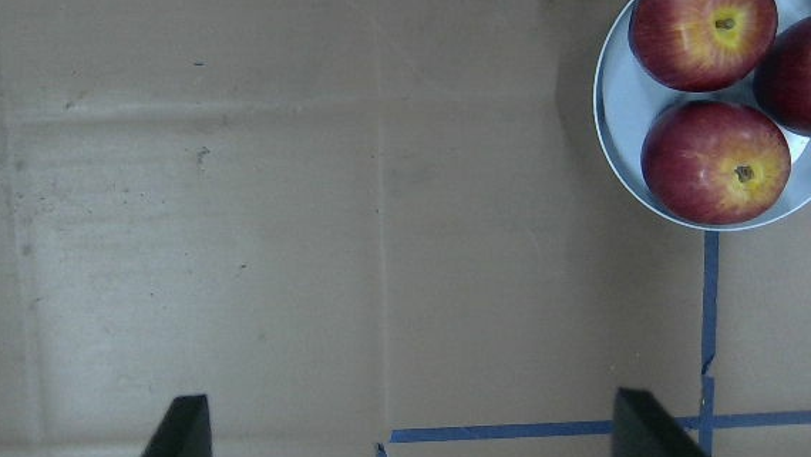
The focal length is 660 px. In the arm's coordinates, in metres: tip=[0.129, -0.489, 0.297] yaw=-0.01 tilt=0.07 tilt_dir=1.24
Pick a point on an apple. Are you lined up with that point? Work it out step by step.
Apple: pixel (705, 19)
Going straight down, the gripper lands at: (371, 239)
Offset right in the image ≈ 0.185 m
Offset up in the image ≈ 0.129 m
Image right, in the arm's axes = (cos(yaw), sin(yaw)) = (cos(-0.01), sin(-0.01)) = (1.000, -0.010)
Image up, in the arm's axes = (-sin(yaw), cos(yaw)) = (0.010, 1.000)
Move = offset right · image right + offset up · image up = 0.185 · (1.000, -0.010) + 0.129 · (0.010, 1.000) = (0.186, 0.127) m
New position = tip + move = (0.129, -0.489) + (0.186, 0.127) = (0.315, -0.362) m
Distance to move = √(0.186² + 0.127²) = 0.225 m
Lined up (within 0.02 m)? 0.225 ≥ 0.02, so no
